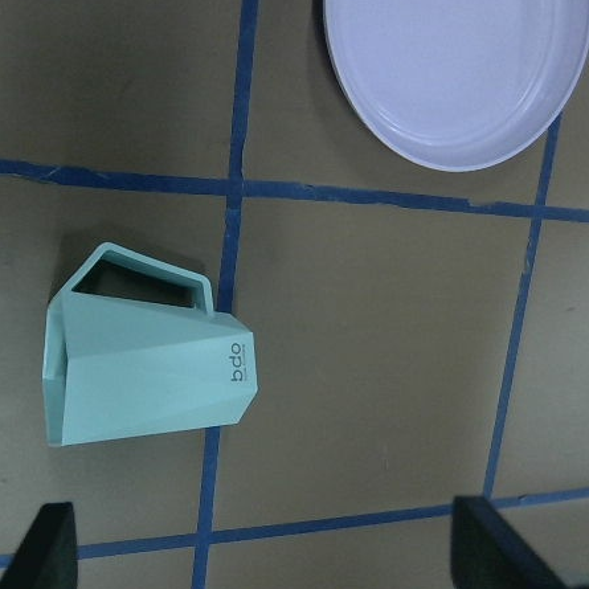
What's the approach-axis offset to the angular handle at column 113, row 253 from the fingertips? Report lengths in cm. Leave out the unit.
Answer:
19.1
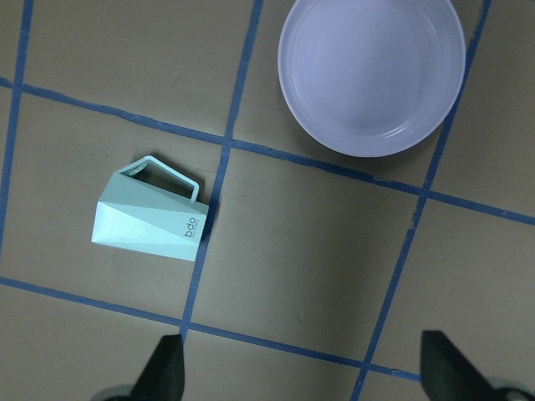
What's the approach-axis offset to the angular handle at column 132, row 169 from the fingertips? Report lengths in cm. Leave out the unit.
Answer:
27.8
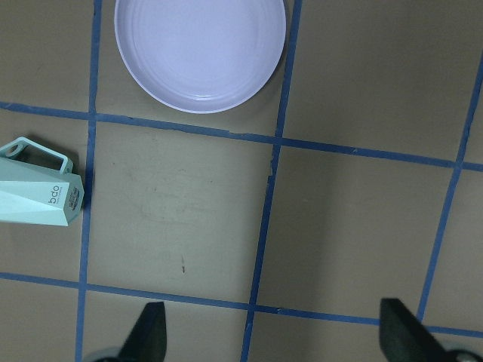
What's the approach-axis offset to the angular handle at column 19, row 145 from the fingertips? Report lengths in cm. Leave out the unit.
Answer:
29.8
